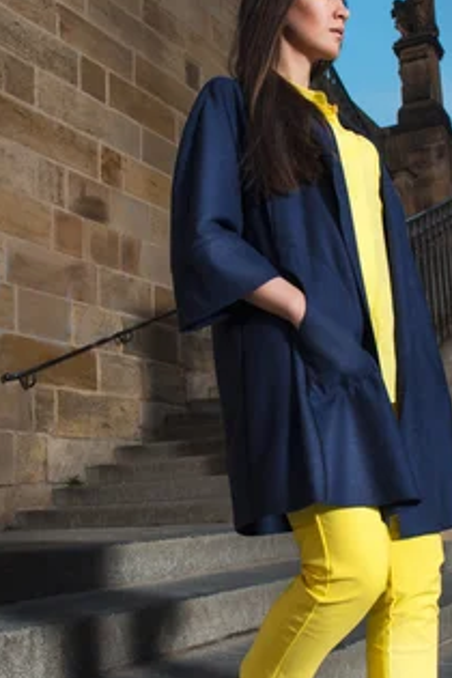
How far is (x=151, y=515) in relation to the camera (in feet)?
16.2

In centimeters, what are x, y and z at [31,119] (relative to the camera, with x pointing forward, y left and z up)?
(635, 132, 149)

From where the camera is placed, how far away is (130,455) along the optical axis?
650 cm

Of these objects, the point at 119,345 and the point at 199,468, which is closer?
the point at 199,468

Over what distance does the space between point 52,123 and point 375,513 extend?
541cm

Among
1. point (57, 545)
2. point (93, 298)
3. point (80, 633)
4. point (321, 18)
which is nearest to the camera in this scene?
point (321, 18)

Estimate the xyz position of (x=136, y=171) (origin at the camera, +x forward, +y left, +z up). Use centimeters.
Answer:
(733, 70, 133)

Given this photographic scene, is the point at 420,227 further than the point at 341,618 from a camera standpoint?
Yes

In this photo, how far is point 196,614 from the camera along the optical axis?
2867 mm

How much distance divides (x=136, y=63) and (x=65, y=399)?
9.65 feet

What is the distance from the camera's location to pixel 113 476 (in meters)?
6.12

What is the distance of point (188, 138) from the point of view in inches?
73.7

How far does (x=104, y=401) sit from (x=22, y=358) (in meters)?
0.85

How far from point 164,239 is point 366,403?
5918mm

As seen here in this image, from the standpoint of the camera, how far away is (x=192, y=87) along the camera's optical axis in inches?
325

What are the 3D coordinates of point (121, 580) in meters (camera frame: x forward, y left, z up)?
(3.23, 0.37, -0.86)

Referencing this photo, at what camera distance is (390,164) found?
12914 millimetres

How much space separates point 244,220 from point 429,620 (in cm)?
87

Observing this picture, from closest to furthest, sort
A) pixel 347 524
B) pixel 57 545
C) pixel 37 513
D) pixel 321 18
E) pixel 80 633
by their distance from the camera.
pixel 347 524 → pixel 321 18 → pixel 80 633 → pixel 57 545 → pixel 37 513

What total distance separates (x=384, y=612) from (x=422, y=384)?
17.9 inches

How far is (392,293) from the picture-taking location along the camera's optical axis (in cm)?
191

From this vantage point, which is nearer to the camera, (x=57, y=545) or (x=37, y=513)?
(x=57, y=545)

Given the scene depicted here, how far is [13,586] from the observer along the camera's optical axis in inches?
117
